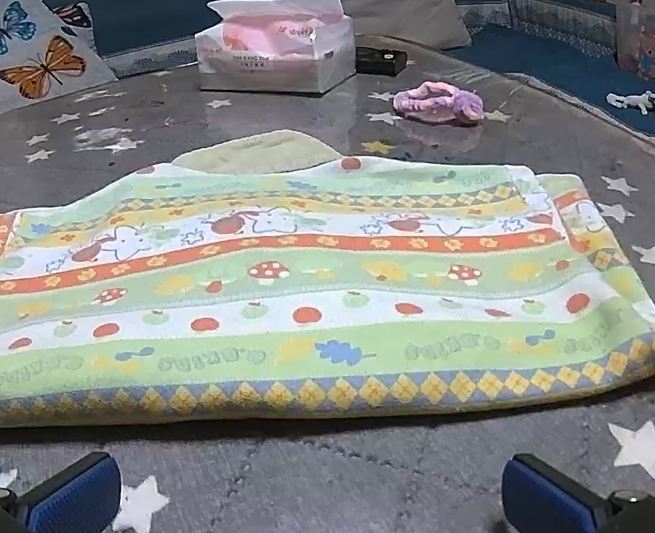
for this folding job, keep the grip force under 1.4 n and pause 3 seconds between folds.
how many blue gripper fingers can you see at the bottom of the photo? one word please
two

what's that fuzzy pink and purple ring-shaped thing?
it looks like a fluffy scrunchie or headband.

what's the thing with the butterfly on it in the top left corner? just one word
pillow

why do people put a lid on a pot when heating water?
it keeps the heat in, so the water boils faster.

Depth of the spot at pixel (186,16) from the viewer in centimeters? Tell me briefly.
Around 176.5 cm.

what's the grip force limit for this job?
the grip force should stay under 1.4 n.

What distance separates the spot at pixel (186,16) from the spot at (258,153) in centimeters? Tell me briefly.
Best guess: 166.3 cm.

